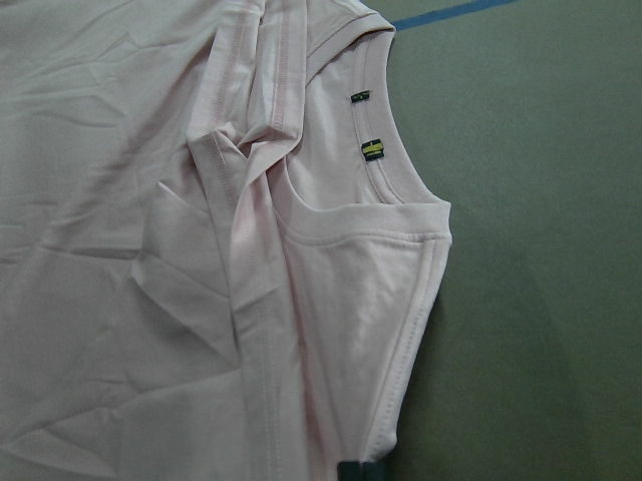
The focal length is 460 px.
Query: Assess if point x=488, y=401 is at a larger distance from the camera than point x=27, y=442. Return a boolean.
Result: false
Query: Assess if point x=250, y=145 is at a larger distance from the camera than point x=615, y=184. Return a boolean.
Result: true
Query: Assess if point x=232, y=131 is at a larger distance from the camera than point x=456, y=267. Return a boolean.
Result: true
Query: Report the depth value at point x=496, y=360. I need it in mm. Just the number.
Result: 216
